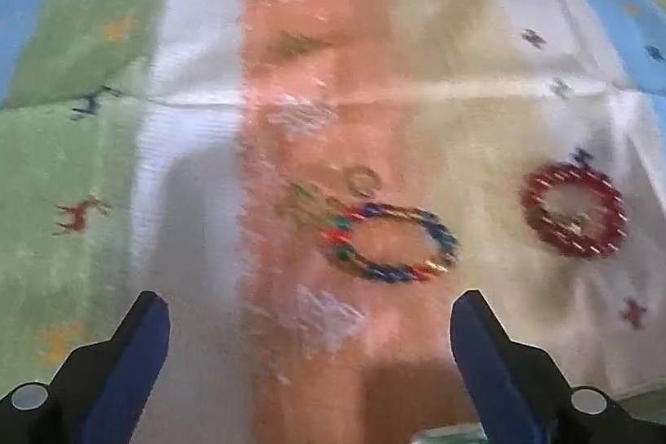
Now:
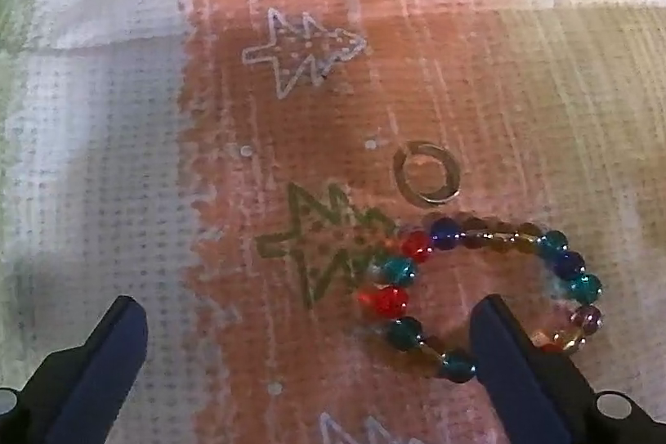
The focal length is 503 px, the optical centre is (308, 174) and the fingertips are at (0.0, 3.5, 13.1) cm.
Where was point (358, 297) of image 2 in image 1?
[322, 235]
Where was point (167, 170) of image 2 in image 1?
[228, 170]
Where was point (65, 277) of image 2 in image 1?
[169, 219]
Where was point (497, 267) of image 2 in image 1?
[397, 229]
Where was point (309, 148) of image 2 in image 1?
[302, 166]
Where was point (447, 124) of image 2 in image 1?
[377, 158]
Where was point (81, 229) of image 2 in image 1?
[180, 195]
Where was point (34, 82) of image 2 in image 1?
[154, 118]
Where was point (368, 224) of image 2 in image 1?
[330, 203]
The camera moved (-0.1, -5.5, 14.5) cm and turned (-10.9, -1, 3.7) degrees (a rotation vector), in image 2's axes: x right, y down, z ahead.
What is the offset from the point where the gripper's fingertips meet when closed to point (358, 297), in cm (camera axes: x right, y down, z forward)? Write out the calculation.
Match in image 1: (322, 235)
Lens distortion: small
With the camera's turn undone = (322, 235) rotated by (10.9, 1, -3.7) degrees = (332, 138)
Parallax in y = 138 − 297 = -159 px
Pixels from centre = 138 − 174 = -36 px
Depth = (focal length × move down − pixels from centre × move ahead) / parallax = (503 × (-5.5) − (-36) × 14.5) / (-159) = (-2766.5 − (-522)) / (-159) = -2244.5 / (-159) = 14.1 cm
Right of the camera = (x − centre x) × depth / focal length = (358 − 308) × 14.1 / 503 = 1.4 cm
Down from the camera = (y − centre y) × depth / focal length = (297 − 174) × 14.1 / 503 = 3.4 cm
From the fingertips = (right, down, depth) − fingertips = (1.4, 3.4, 14.1) − (0.0, 3.5, 13.1) = (1.4, -0.1, 1.0) cm
Between the fingers? maybe
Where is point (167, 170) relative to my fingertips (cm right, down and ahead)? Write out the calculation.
Match in image 1: (228, 170)
Lens distortion: small
With the camera's turn undone = (228, 170) rotated by (10.9, 1, -3.7) degrees = (232, 78)
Parallax in y = 78 − 170 = -92 px
Pixels from centre = 78 − 174 = -96 px
Depth = (focal length × move down − pixels from centre × move ahead) / parallax = (503 × (-5.5) − (-96) × 14.5) / (-92) = (-2766.5 − (-1392)) / (-92) = -1374.5 / (-92) = 14.9 cm
Right of the camera = (x − centre x) × depth / focal length = (167 − 308) × 14.9 / 503 = -4.2 cm
Down from the camera = (y − centre y) × depth / focal length = (170 − 174) × 14.9 / 503 = -0.1 cm
From the fingertips = (right, down, depth) − fingertips = (-4.2, -0.1, 14.9) − (0.0, 3.5, 13.1) = (-4.2, -3.6, 1.8) cm
Between the fingers? no
